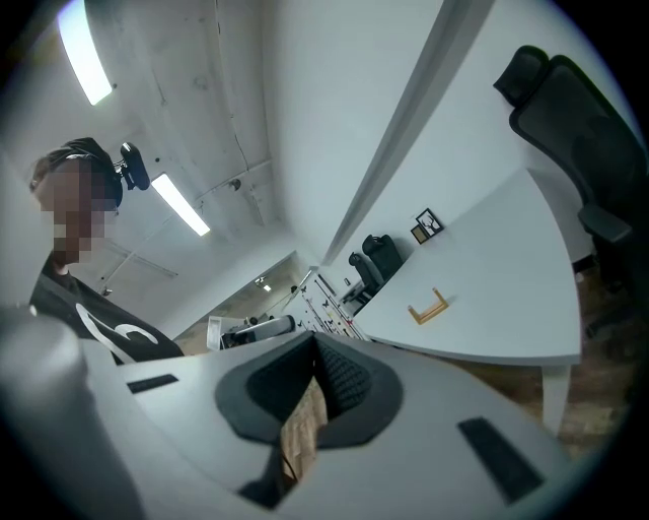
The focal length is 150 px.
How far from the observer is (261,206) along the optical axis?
281.0cm

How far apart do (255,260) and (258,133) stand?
2.351 m

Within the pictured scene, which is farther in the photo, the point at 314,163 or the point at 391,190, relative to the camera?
the point at 314,163

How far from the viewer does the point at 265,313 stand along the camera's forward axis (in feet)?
15.054

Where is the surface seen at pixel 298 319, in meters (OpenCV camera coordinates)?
(-0.032, 0.083, 0.202)

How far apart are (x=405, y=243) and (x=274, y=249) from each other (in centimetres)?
267.5

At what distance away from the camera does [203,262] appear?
9.425 ft

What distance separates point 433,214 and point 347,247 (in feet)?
4.392

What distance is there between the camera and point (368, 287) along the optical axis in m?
1.825

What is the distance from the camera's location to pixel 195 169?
1.501 metres

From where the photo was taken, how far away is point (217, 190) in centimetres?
197.8

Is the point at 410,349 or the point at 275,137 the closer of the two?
the point at 410,349

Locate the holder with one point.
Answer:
(431, 312)

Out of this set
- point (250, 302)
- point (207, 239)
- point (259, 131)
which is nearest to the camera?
point (259, 131)

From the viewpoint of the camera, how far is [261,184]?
2353mm

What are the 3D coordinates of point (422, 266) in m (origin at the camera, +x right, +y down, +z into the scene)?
(0.543, 0.039, 0.741)

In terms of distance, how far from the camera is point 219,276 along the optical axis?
2.882 metres

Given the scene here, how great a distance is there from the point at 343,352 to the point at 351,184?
136.8 centimetres
